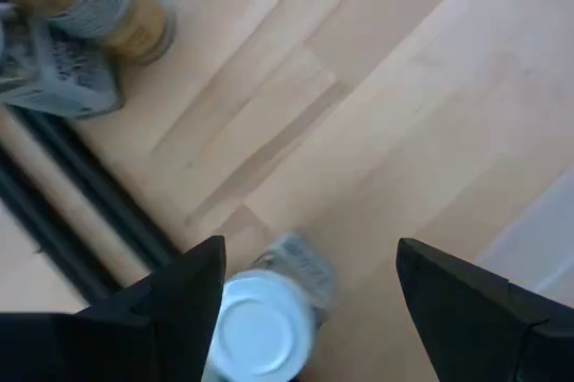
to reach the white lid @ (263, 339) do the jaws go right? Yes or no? No
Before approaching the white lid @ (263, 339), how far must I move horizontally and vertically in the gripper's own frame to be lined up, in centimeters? It's 1.4 centimeters left and 4.4 centimeters down in the gripper's frame.
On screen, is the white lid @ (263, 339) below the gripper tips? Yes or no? Yes.
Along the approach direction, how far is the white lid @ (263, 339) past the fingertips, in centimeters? 1.1 centimeters ahead.
